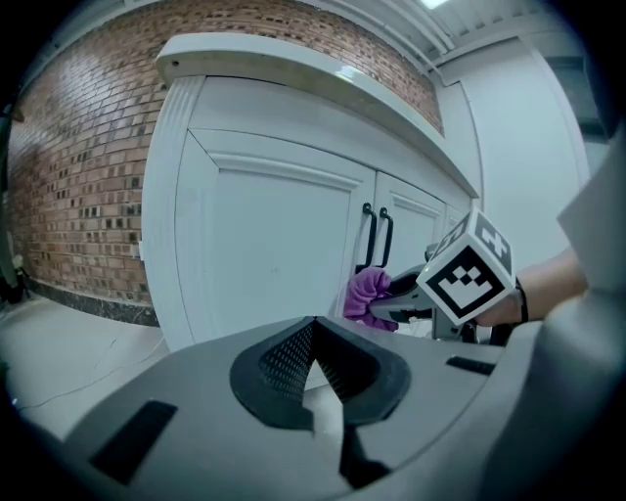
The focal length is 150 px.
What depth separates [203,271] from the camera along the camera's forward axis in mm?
161

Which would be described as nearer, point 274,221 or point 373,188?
point 274,221

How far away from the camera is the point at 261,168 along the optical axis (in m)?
0.165

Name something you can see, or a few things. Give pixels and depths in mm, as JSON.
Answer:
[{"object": "cloth", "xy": [369, 296], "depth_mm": 216}, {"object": "cabinet", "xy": [264, 245], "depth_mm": 188}]

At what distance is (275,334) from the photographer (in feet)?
0.252

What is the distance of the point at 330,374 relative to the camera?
0.082 m

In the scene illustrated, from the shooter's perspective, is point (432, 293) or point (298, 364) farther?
point (432, 293)

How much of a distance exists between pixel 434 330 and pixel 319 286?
0.166 meters

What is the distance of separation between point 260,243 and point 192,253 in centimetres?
8.8

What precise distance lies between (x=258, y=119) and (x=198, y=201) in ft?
0.416

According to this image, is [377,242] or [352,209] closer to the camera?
[352,209]

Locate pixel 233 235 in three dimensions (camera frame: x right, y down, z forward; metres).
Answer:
(-0.099, -0.015, 0.170)

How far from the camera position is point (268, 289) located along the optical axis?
0.659 feet

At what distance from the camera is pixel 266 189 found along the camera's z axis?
17.5cm

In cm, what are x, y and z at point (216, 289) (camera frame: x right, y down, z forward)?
(-12.8, 5.6, 17.2)

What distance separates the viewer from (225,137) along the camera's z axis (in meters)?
0.139

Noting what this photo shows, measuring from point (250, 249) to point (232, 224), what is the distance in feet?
0.126

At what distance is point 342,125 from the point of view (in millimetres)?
189
